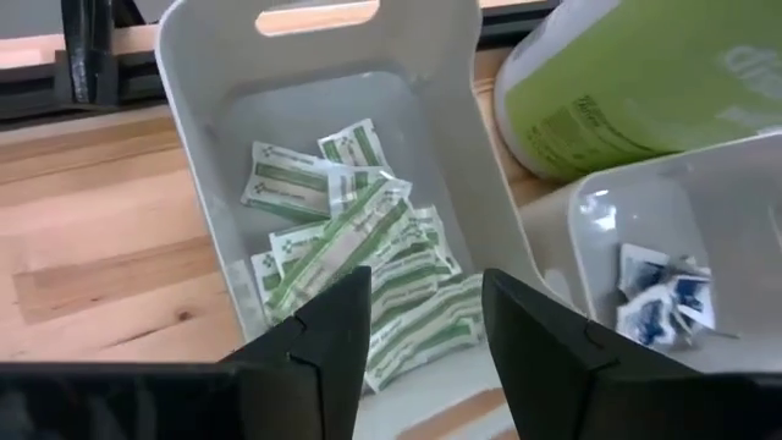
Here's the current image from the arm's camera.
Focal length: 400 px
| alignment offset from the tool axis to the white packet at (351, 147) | 3 cm left, then 2 cm up. |
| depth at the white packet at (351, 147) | 22 cm. |
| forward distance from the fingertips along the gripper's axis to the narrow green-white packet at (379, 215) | 10 cm. |
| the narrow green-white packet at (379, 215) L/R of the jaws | Left. |
